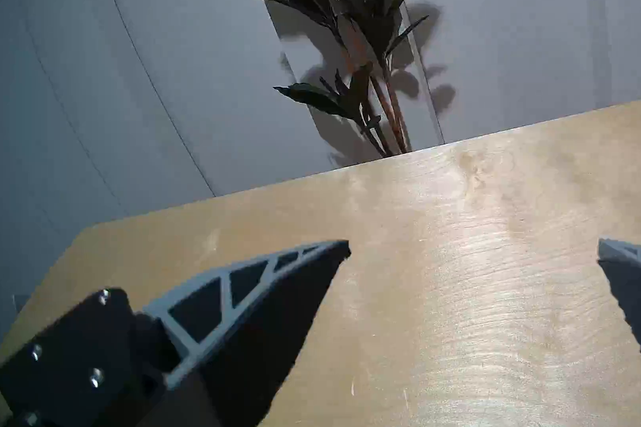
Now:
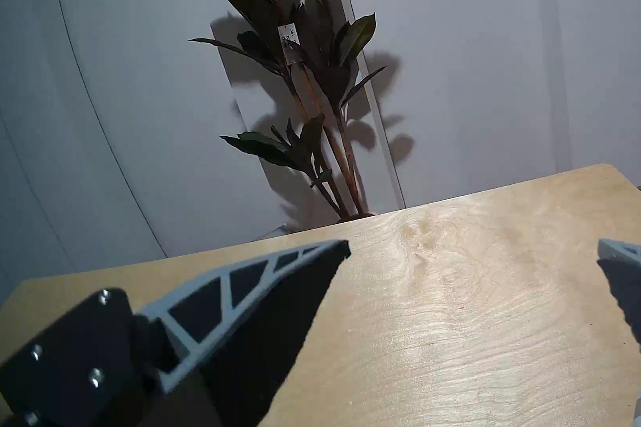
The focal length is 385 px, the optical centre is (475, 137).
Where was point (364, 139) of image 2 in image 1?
[408, 88]
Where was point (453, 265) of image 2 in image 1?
[511, 186]
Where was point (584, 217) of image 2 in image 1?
[636, 144]
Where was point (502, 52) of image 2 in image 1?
[543, 0]
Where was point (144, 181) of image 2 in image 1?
[198, 135]
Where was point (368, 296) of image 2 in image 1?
[435, 212]
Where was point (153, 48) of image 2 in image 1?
[201, 6]
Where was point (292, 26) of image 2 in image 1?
out of view
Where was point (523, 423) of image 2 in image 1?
[585, 311]
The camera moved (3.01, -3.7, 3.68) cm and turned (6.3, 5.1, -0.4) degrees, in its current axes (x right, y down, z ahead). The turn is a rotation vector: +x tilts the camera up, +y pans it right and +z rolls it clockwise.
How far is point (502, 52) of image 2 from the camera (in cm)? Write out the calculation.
Same point in image 1: (543, 0)
Lens distortion: small
Without the rotation = (543, 0) rotated by (-6.3, -5.1, 0.4) degrees = (507, 48)
Disparity in x = 507 - 502 = 5 px, too small to triangulate
Depth by eye: about 170.0 cm
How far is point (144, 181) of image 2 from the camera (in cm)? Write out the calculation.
Same point in image 1: (198, 135)
Lens distortion: too large to triangulate
Depth by eye: about 162.7 cm
